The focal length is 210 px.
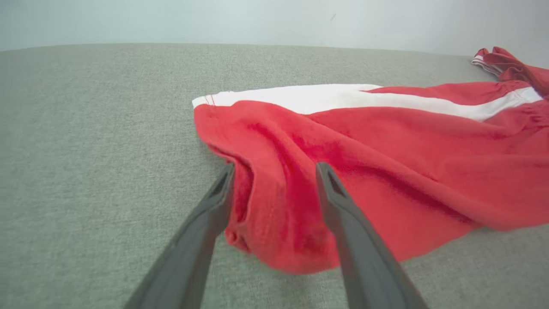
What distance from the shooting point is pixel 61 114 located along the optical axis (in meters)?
0.174

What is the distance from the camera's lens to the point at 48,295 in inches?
3.90

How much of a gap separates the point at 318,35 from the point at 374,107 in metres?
0.375

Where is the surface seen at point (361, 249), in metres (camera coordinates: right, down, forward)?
(0.028, 0.031, 0.065)

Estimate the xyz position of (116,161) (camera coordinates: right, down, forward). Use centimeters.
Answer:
(-11.6, 0.5, 14.9)

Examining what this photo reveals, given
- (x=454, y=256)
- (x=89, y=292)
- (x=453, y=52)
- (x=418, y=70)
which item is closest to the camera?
(x=89, y=292)

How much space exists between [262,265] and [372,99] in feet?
0.537

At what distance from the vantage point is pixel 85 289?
0.103m

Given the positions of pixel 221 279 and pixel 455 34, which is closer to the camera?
pixel 221 279

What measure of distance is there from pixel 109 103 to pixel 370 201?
9.17 inches

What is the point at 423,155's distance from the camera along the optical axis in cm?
16.1

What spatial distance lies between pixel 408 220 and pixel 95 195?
210 millimetres

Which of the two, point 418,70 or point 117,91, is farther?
point 418,70

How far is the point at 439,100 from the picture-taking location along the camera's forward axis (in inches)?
7.67

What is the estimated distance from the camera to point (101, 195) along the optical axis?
13.3 cm

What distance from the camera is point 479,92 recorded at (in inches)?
7.99

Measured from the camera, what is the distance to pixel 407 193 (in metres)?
0.145

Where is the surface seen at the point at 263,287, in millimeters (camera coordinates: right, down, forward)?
(-6, 77, 115)

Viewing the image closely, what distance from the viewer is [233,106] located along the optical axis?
17.1cm

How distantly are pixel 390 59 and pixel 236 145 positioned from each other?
314 mm

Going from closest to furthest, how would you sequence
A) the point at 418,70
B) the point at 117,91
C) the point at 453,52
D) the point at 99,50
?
the point at 117,91
the point at 99,50
the point at 418,70
the point at 453,52

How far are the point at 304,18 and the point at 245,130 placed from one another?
0.404 m
